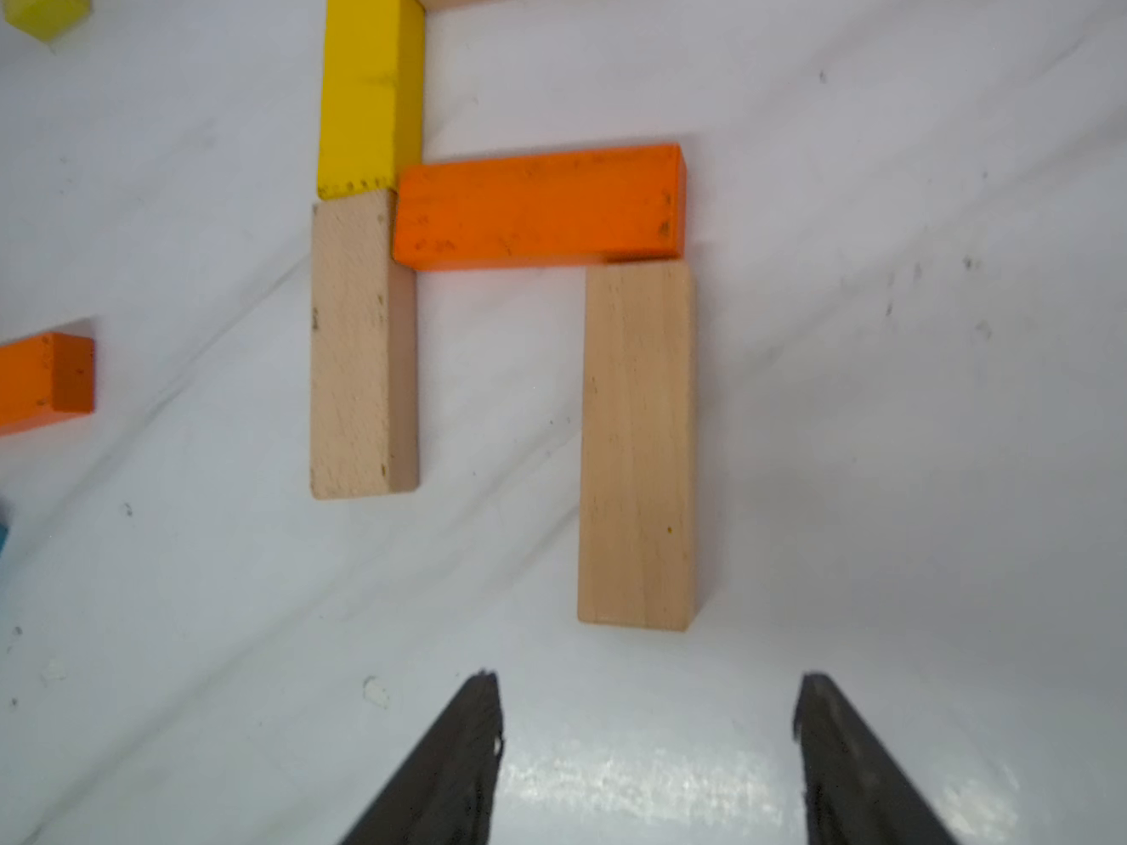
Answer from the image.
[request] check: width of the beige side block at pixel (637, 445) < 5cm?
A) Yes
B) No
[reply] A)
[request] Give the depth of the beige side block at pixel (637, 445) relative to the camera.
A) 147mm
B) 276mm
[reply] A)
